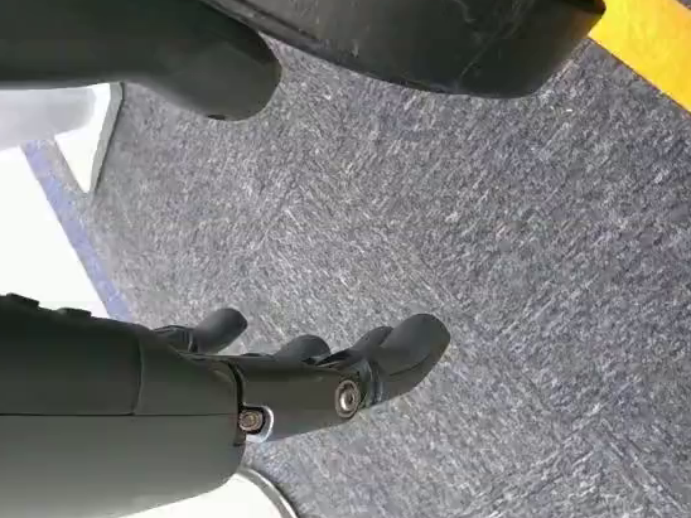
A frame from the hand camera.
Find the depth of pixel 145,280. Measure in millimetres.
Estimated at 1598 mm.
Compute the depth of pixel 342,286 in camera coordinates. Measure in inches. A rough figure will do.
About 43 in.
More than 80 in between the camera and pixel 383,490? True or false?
false
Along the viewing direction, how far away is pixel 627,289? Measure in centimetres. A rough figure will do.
Looks like 76 cm.
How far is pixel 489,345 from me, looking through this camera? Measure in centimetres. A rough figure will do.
Close to 91 cm.
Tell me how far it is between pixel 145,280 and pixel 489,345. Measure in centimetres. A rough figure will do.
Close to 108 cm.
